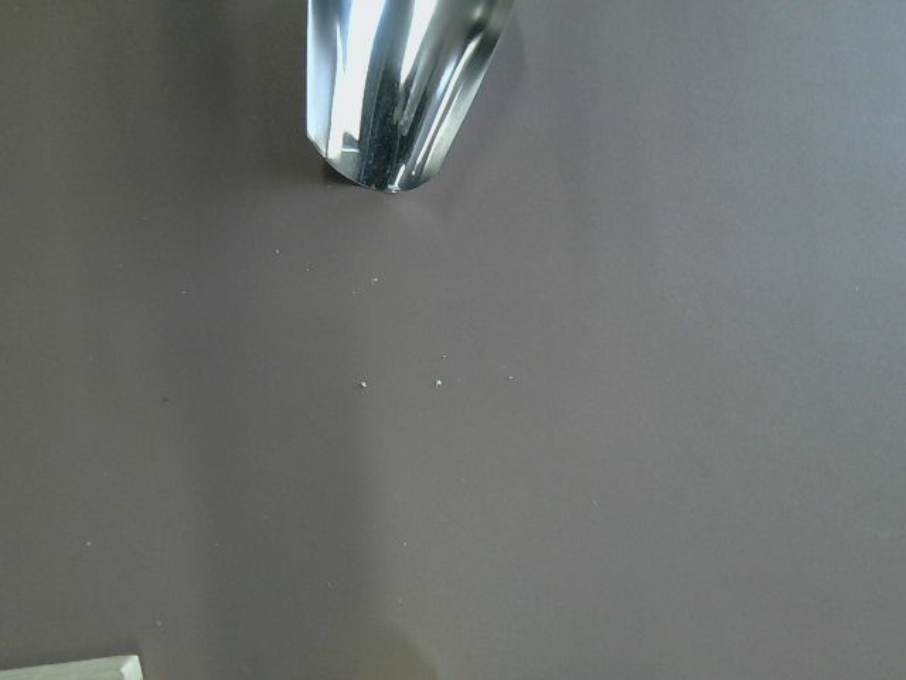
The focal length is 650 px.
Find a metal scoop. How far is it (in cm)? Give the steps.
Position in the image: (398, 67)
Endpoints: (307, 96), (473, 96)
Apparent size = 473 - 307 = 166 px
True size: about 8.2 cm
Depth = focal length * true size / apparent size = 650 * 8.2 / 166 = 32.1 cm
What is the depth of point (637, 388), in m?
0.342
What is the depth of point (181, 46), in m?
0.343
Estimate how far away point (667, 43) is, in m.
0.336
